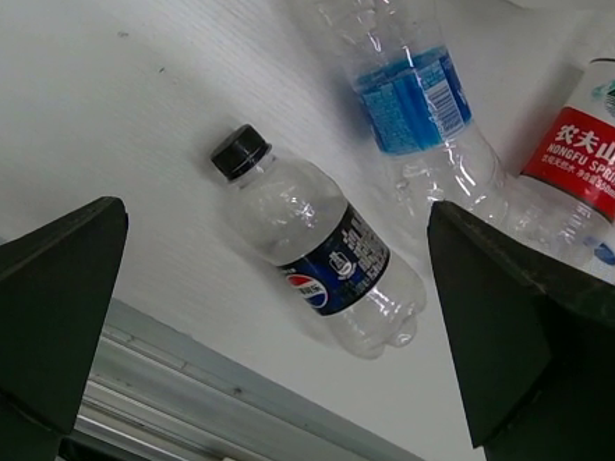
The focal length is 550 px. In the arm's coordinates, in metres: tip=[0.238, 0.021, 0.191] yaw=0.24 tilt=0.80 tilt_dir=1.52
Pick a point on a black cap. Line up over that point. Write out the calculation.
Black cap: at (237, 155)
Where the gripper would land: (200, 139)
Error right in the image ≈ 0.016 m
Error up in the image ≈ -0.005 m
Image right, in the arm's axes = (cos(yaw), sin(yaw)) = (cos(0.24), sin(0.24)) = (0.971, 0.238)
Image up, in the arm's axes = (-sin(yaw), cos(yaw)) = (-0.238, 0.971)
Move = error right × image right + error up × image up = 0.016 × (0.971, 0.238) + (-0.005) × (-0.238, 0.971) = (0.017, -0.001) m
New position = tip + move = (0.238, 0.021) + (0.017, -0.001) = (0.255, 0.020) m
Length of the move = √(0.017² + (-0.001)²) = 0.017 m
Already lined up (within 0.02 m)? 0.017 < 0.02, so yes
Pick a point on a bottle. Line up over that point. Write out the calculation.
Bottle: at (290, 211)
Where the gripper would land: (200, 139)
Error right in the image ≈ 0.044 m
Error up in the image ≈ -0.035 m
Image right, in the arm's axes = (cos(yaw), sin(yaw)) = (cos(0.24), sin(0.24)) = (0.971, 0.238)
Image up, in the arm's axes = (-sin(yaw), cos(yaw)) = (-0.238, 0.971)
Move = error right × image right + error up × image up = 0.044 × (0.971, 0.238) + (-0.035) × (-0.238, 0.971) = (0.051, -0.024) m
New position = tip + move = (0.238, 0.021) + (0.051, -0.024) = (0.289, -0.003) m
Length of the move = √(0.051² + (-0.024)²) = 0.056 m
Already lined up (within 0.02 m)? 0.056 ≥ 0.02, so no
